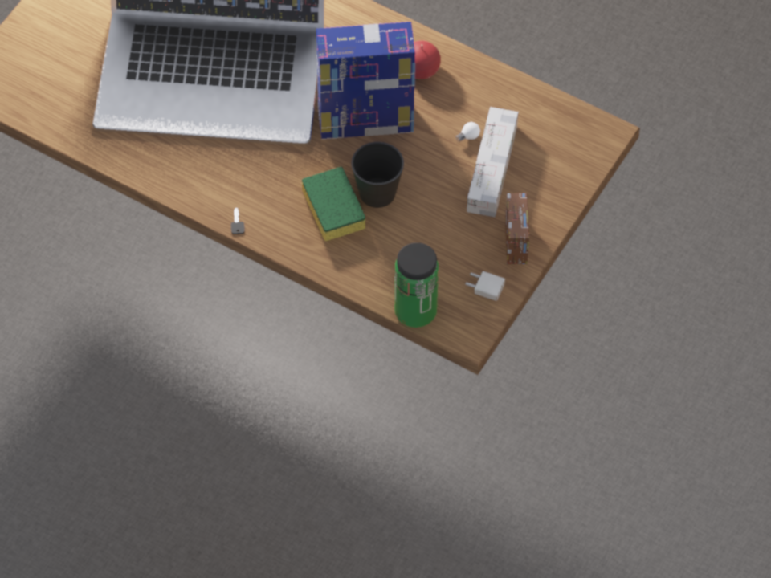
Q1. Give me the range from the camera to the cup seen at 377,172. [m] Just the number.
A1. 4.51

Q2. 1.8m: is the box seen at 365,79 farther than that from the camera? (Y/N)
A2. Y

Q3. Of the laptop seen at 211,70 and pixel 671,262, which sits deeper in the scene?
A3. pixel 671,262

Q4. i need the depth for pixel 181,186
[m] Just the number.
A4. 4.51

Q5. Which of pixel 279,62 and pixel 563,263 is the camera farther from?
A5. pixel 563,263

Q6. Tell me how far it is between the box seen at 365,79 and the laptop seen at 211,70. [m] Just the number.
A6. 0.31

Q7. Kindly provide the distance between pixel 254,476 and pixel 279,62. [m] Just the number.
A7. 0.98

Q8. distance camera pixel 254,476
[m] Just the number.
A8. 5.30

